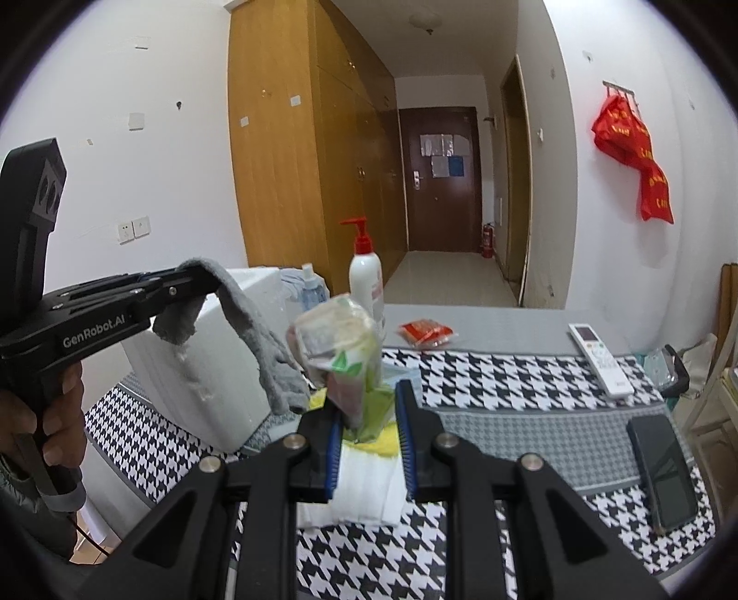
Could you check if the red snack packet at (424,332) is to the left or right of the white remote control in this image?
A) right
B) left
B
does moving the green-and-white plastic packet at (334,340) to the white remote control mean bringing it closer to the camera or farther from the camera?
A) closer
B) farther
B
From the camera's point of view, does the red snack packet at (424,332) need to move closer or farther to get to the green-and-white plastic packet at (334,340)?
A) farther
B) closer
B
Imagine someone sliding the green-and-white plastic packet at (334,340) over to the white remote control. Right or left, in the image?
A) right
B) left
A
